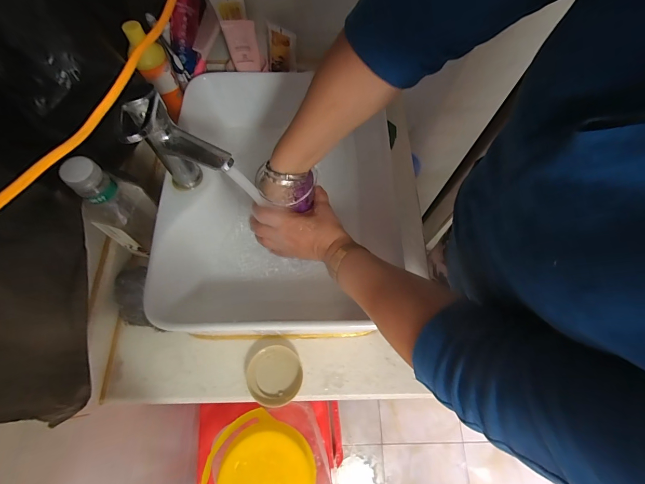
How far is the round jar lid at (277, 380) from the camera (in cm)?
48.6
